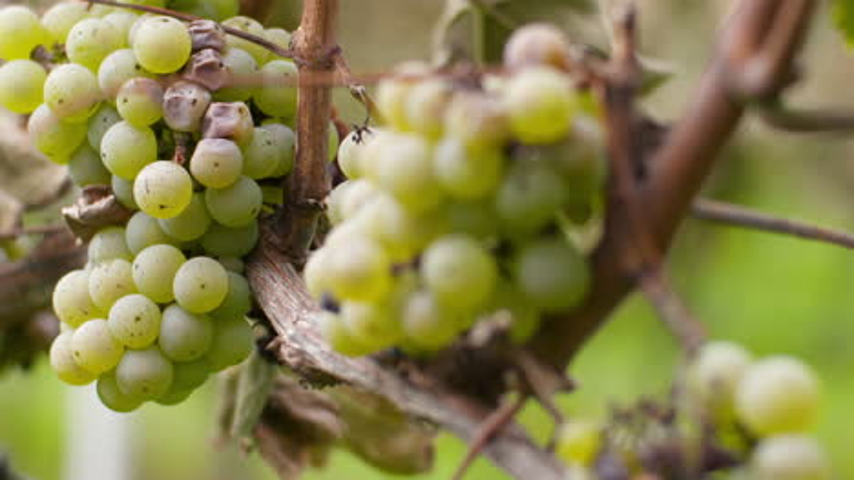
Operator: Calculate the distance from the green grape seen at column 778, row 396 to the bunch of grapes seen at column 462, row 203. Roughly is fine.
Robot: Roughly 67 millimetres.
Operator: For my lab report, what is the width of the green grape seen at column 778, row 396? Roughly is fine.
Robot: Roughly 15 millimetres.
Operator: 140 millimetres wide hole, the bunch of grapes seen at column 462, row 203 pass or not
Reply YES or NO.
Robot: YES.
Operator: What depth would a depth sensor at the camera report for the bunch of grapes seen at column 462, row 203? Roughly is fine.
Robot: Roughly 290 millimetres.
